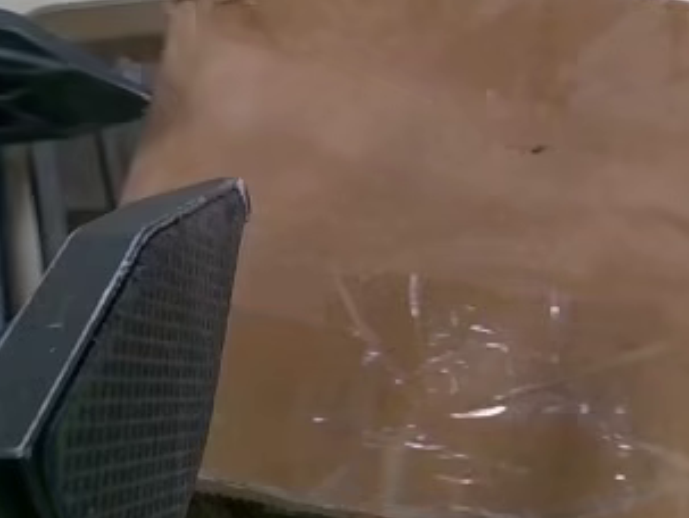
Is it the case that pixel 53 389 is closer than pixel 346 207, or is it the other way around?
pixel 53 389

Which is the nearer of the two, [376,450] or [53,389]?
[53,389]

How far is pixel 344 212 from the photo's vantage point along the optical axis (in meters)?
0.201

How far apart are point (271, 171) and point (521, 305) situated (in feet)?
0.205

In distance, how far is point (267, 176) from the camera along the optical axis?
203mm

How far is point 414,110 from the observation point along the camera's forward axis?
0.672 feet

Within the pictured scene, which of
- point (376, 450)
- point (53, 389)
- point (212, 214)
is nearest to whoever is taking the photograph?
point (53, 389)

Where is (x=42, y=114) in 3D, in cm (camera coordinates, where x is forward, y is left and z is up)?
(18.7, 6.1, 3.0)

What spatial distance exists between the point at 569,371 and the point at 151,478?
126 mm

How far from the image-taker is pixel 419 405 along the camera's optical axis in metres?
0.186

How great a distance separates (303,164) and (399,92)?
0.028 m

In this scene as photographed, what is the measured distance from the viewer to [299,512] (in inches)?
7.33

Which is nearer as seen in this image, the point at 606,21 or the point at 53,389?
the point at 53,389

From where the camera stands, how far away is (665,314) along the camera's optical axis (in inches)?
7.54

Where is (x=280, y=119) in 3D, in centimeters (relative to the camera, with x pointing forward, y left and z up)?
(20.5, 1.4, 3.2)

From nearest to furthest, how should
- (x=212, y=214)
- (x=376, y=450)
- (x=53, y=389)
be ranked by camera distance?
(x=53, y=389) < (x=212, y=214) < (x=376, y=450)

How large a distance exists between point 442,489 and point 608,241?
0.064 meters

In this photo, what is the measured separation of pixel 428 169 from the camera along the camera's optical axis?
0.204 metres

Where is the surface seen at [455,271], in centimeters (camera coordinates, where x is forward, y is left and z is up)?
(19.6, -2.5, -0.3)

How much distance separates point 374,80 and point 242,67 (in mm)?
30

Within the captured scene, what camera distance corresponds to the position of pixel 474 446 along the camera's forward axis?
0.183m

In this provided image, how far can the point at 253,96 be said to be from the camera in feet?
0.674
